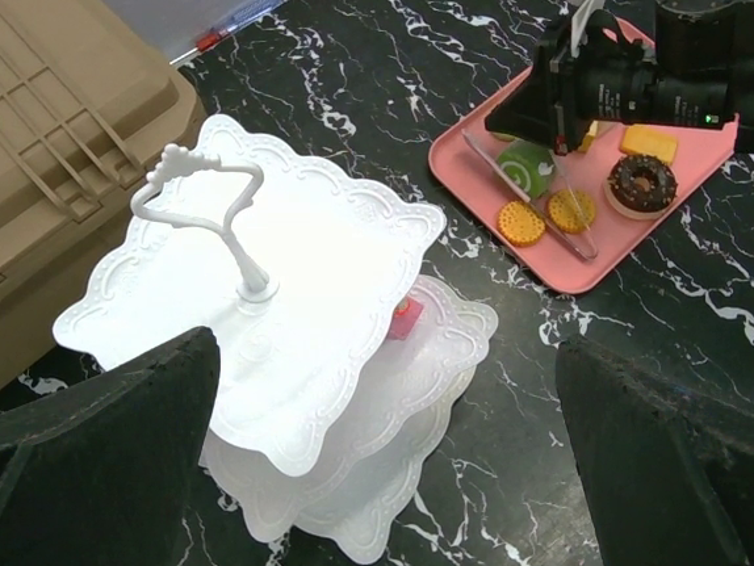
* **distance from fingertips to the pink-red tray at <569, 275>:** 17.5 in.
